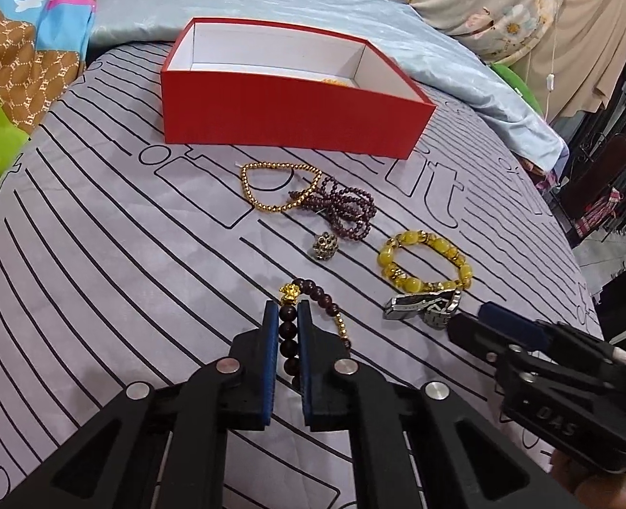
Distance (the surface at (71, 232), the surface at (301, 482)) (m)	0.20
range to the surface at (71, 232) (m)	0.14
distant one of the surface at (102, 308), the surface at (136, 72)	surface at (136, 72)
